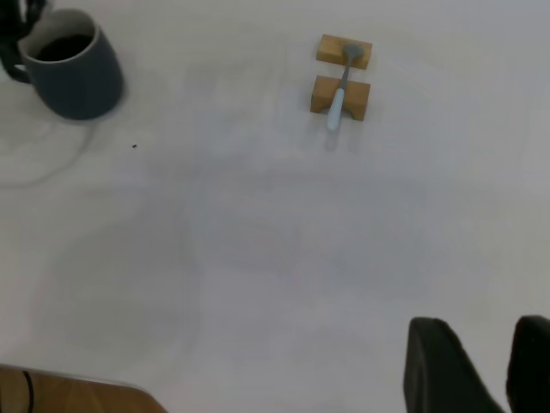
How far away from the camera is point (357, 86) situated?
57.1 cm

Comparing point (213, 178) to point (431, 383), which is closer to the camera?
point (431, 383)

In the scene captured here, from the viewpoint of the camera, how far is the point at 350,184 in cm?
53.7

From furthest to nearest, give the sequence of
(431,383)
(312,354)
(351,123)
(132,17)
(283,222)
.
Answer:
(132,17)
(351,123)
(283,222)
(312,354)
(431,383)

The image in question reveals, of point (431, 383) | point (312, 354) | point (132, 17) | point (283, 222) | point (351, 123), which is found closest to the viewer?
point (431, 383)

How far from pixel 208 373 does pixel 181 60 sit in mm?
361

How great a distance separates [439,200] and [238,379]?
26.3 cm

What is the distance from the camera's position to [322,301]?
0.476 metres

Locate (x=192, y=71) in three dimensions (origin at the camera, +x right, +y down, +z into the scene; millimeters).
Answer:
(-91, -161, 606)

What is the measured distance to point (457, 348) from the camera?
0.352ft

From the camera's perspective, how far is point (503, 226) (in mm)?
516

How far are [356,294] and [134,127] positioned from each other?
11.56 inches

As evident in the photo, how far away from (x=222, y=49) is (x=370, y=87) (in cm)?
18.1

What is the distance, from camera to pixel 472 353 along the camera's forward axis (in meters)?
0.456

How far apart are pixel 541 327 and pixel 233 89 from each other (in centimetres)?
51.7

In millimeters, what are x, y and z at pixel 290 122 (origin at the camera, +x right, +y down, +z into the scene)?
(22, -98, 574)

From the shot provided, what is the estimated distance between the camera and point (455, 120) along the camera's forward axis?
578mm

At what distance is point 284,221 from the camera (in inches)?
20.27

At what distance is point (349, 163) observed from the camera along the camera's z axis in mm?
549

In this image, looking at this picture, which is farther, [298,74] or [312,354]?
[298,74]

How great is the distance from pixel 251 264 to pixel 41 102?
30.2 centimetres

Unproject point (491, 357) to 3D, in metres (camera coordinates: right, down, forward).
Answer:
(0.190, 0.126, 0.454)

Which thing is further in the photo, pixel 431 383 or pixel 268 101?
pixel 268 101
